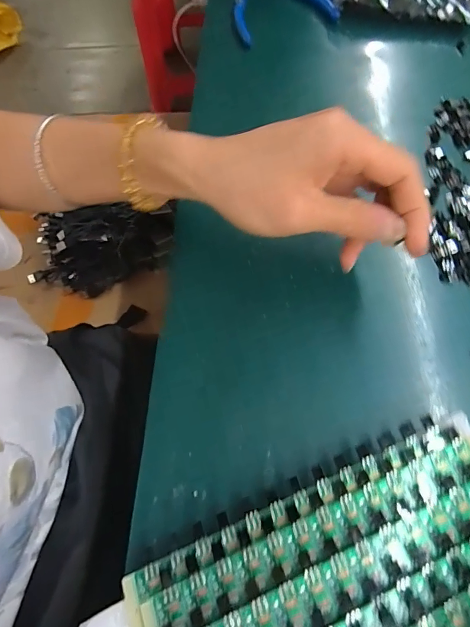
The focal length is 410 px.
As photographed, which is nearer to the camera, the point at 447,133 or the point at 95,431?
the point at 447,133

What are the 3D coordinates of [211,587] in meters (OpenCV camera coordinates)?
(-0.009, 0.114, 0.189)

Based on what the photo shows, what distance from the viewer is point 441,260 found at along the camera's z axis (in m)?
0.249

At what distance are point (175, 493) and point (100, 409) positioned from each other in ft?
0.574

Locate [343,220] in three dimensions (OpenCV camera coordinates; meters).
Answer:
(0.052, -0.046, 0.189)

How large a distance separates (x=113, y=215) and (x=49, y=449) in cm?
38.8

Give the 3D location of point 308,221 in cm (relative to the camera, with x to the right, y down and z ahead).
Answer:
(3.5, -4.5, 18.7)

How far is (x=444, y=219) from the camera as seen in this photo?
0.261 meters

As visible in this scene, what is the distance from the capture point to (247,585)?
188mm

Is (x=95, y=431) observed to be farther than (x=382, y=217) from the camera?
Yes

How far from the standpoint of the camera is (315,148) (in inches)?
6.67

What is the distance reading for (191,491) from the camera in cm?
21.8

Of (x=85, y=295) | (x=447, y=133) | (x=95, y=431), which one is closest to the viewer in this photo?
(x=447, y=133)

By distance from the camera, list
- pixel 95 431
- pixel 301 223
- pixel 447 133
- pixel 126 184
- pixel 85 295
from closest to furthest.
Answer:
pixel 301 223 → pixel 126 184 → pixel 447 133 → pixel 95 431 → pixel 85 295

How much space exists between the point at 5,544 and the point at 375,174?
276 mm

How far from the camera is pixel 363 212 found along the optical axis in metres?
0.189

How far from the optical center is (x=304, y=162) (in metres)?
0.170

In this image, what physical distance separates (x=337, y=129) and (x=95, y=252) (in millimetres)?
489

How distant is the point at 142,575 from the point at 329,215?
181mm

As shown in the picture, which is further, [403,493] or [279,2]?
[279,2]

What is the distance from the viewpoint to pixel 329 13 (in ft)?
1.133

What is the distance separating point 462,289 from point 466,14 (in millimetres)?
259

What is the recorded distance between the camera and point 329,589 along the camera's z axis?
181 mm
